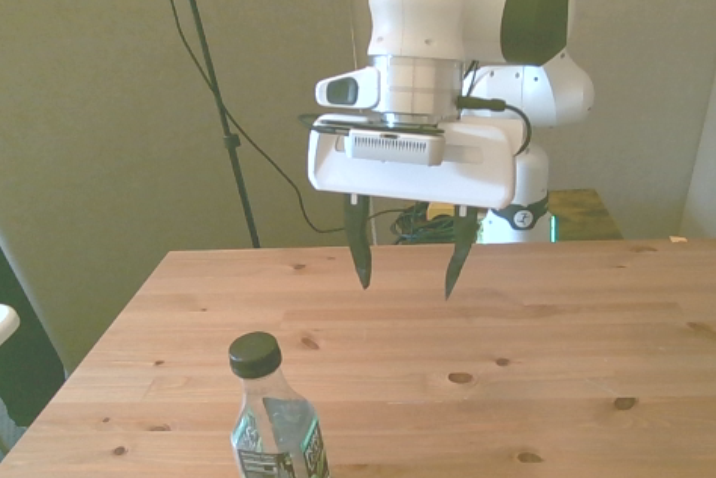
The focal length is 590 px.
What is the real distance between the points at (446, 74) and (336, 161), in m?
0.132
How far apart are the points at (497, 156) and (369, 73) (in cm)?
13.1
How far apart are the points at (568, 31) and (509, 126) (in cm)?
11.3
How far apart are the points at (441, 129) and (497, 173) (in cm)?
6.3
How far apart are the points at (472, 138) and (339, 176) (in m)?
0.132
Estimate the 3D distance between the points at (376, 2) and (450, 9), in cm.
6.1
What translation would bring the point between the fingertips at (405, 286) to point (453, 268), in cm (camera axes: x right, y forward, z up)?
4.8, -3.0, 1.7
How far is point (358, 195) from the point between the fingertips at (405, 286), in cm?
10.3
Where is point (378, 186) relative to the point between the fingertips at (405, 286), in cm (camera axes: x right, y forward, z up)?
-2.3, -4.7, 9.3
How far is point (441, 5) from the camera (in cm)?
47.7
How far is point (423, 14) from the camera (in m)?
0.477
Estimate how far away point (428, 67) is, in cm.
48.9
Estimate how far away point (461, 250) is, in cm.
56.4
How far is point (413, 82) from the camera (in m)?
0.492
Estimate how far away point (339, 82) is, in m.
0.517
